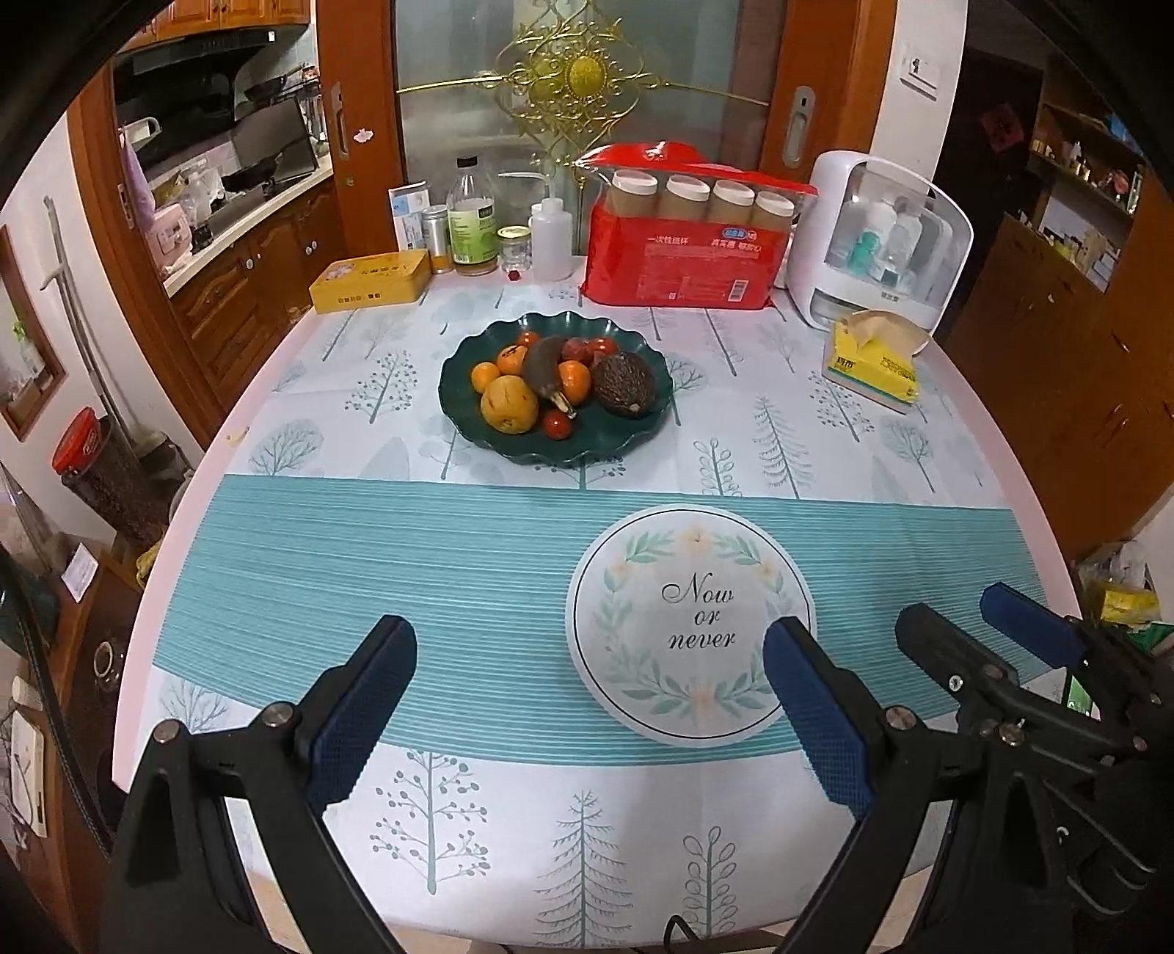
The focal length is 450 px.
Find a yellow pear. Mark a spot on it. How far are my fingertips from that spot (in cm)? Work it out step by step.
Where the fingertips would meet: pixel (583, 615), depth ≈ 13.1 cm
Yellow pear: pixel (508, 404), depth ≈ 38.8 cm
Ahead = object depth − fingertip depth = 38.8 − 13.1 = 25.7 cm
Right of the fingertips ≈ -6.6 cm
Down from the fingertips ≈ -11.6 cm
Distance = √(ahead² + right² + down²) = √(25.7² + (-6.6)² + (-11.6)²) = 29.0 cm
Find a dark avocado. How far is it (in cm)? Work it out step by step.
Position in the image: (624, 384)
Edges: (592, 382), (656, 382)
Size in the image = 656 − 592 = 64 px
Real size ≈ 6.0 cm
Depth = focal length × real size ÷ size in the image = 450 × 6.0 ÷ 64 = 42.2 cm
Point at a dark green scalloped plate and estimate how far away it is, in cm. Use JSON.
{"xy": [470, 426], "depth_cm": 40.6}
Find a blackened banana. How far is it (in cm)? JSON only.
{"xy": [541, 368], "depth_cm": 38.9}
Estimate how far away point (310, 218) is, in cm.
135.9
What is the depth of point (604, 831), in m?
0.23
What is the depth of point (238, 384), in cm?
114.7
